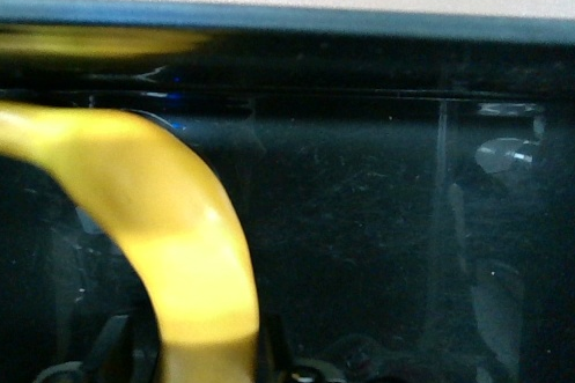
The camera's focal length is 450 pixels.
Give me the fingertip distance to the yellow banana at (176, 247). Roughly is fine.
5cm
